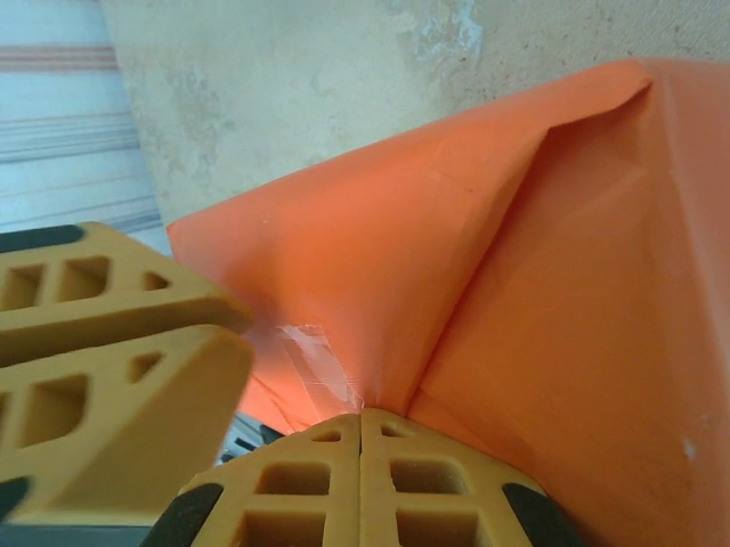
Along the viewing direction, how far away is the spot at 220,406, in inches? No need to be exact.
Its depth is about 3 inches.
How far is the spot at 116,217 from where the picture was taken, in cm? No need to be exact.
63 centimeters or so.
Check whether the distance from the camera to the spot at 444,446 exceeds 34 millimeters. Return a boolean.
true
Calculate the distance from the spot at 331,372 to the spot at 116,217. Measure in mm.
640 millimeters
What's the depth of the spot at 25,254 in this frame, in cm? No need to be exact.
The depth is 9 centimeters.
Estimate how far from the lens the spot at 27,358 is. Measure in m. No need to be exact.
Depth: 0.09 meters.
